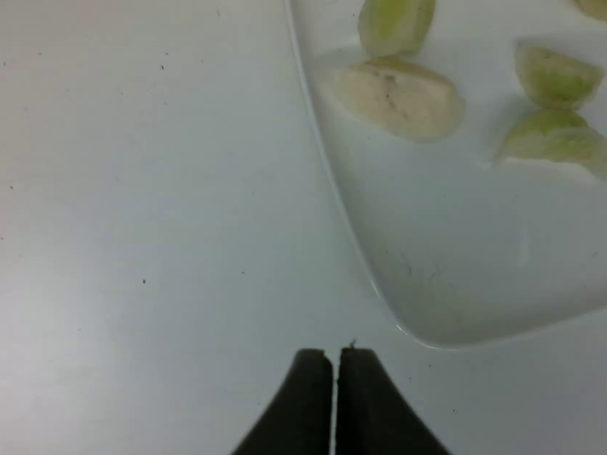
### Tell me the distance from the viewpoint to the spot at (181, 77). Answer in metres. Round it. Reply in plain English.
Seen from the camera, the spot at (181, 77) lies at a depth of 0.29 m.

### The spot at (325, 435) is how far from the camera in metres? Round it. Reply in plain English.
The camera sees the spot at (325, 435) at a depth of 0.09 m.

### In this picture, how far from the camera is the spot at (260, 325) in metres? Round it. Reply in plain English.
The distance from the camera to the spot at (260, 325) comes out to 0.29 m.

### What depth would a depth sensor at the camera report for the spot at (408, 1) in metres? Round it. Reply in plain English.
The distance between the lens and the spot at (408, 1) is 0.28 m.

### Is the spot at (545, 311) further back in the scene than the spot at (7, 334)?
Yes.

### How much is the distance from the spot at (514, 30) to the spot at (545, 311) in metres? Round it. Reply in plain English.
The vector from the spot at (514, 30) to the spot at (545, 311) has a length of 0.14 m.

